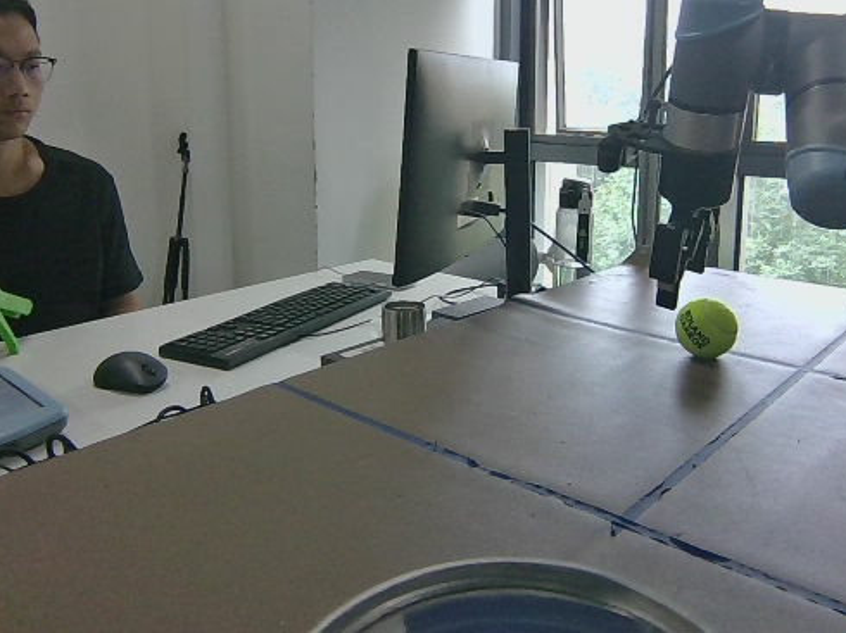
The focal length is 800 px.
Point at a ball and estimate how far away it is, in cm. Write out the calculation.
Position in the image: (707, 326)
Endpoints: (685, 348), (727, 307)
Apparent span = sqrt((727 - 685)^2 + (348 - 307)^2) = 59 px
True span ≈ 6.5 cm
Distance from the camera = focal length * true span / apparent span = 800 * 6.5 / 59 = 88.1 cm
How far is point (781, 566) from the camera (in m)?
0.511
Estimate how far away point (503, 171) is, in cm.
138.4
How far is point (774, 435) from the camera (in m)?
0.704
